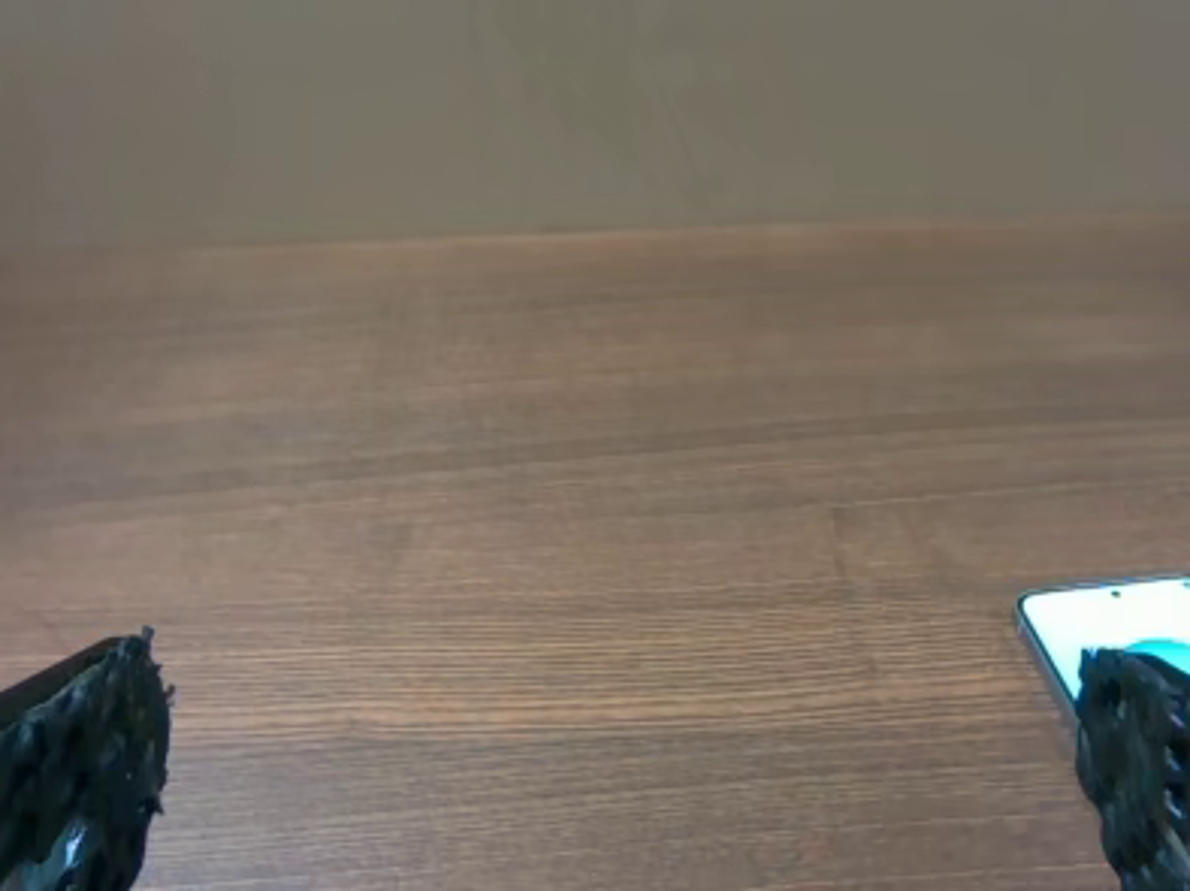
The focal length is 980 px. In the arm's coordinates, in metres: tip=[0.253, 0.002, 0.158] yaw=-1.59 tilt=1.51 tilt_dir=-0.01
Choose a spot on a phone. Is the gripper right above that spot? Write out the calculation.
Phone: at (1167, 617)
Going straight down, the gripper lands: below the image
Error right in the image: about 0.165 m
Error up in the image: about 0.168 m
Image right, in the arm's axes = (cos(yaw), sin(yaw)) = (cos(-1.59), sin(-1.59)) = (-0.019, -1.000)
Image up, in the arm's axes = (-sin(yaw), cos(yaw)) = (1.000, -0.019)
Move = error right * image right + error up * image up = 0.165 * (-0.019, -1.000) + 0.168 * (1.000, -0.019) = (0.165, -0.168) m
Target = tip + move = (0.253, 0.002) + (0.165, -0.168) = (0.418, -0.166) m
Distance to move = sqrt(0.165^2 + (-0.168)^2) = 0.235 m
Lined up (within 0.02 m)? 0.235 >= 0.02, so no
